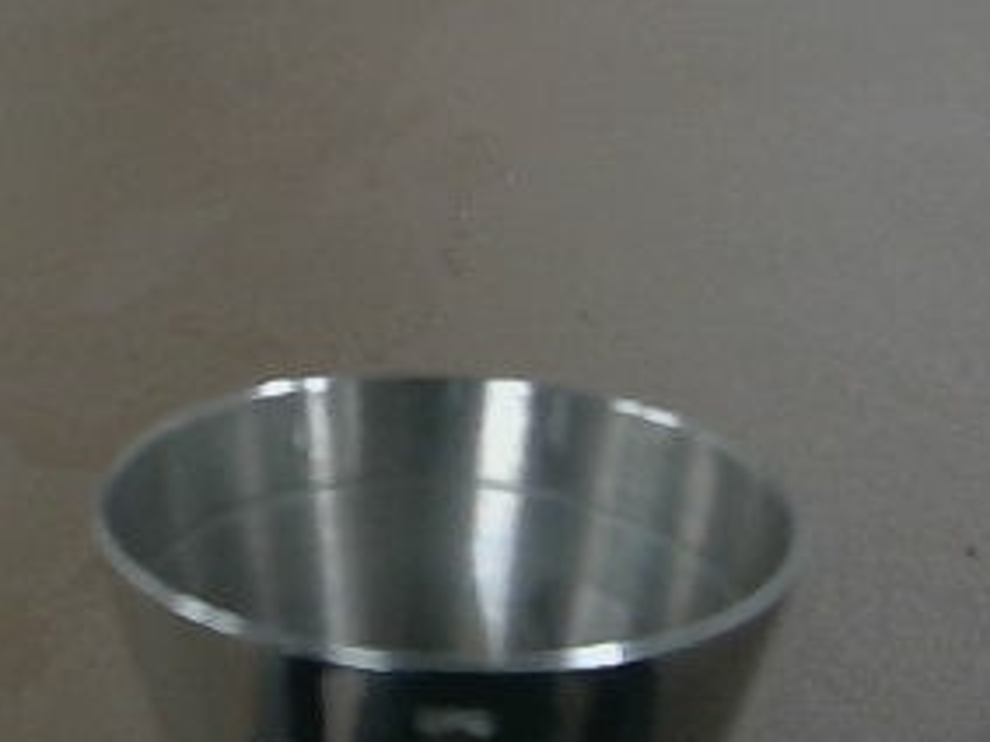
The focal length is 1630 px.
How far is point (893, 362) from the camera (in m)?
0.32
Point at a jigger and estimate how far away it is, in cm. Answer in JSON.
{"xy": [446, 621], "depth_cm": 19.6}
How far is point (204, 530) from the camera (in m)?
0.20
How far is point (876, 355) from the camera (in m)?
0.33
